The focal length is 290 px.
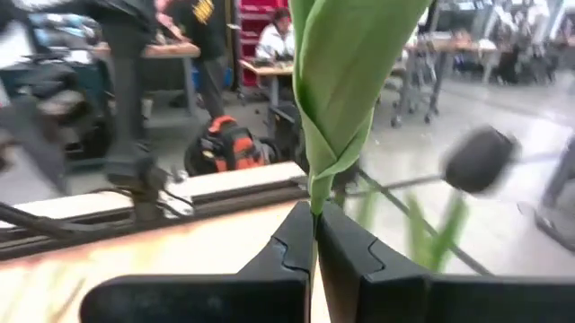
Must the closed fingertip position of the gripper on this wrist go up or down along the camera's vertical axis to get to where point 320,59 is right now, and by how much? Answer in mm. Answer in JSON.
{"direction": "up", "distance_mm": 46}

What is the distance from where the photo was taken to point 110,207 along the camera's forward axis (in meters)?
0.623

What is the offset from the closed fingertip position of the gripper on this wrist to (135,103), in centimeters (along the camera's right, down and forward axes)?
(-27.4, -12.0, 38.4)

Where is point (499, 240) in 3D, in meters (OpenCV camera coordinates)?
(1.333, 0.496, 1.830)

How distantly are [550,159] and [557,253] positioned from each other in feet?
5.142

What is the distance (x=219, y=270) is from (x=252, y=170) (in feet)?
1.130

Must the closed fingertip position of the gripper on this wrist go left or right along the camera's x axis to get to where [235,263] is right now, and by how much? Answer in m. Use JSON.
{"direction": "left", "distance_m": 0.104}

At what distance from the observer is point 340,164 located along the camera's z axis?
9.3 centimetres

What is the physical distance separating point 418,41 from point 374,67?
3735 millimetres

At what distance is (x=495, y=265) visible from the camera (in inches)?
65.04

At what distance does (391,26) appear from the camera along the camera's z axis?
0.235 ft

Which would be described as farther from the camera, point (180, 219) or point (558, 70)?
point (558, 70)

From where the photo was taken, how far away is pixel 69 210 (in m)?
0.608

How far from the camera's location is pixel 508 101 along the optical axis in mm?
4633

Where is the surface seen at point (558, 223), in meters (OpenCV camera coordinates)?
(1.845, 0.419, 1.977)

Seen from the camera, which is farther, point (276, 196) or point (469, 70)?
point (469, 70)

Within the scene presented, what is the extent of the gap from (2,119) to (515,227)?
8.228ft

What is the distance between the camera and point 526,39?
185.09 inches

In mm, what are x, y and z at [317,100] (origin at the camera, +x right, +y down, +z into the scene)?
(8, -18, 83)

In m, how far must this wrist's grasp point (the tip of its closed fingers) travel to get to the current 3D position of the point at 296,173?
0.668

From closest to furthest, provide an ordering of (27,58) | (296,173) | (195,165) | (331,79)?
(331,79) < (296,173) < (195,165) < (27,58)

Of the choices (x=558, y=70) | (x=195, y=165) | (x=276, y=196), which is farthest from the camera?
(x=558, y=70)

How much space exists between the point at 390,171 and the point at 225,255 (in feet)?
7.352

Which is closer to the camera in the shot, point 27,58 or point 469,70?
point 27,58

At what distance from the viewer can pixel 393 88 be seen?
395.9cm

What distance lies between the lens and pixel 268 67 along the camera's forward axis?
2959mm

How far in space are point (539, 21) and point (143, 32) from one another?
6237 mm
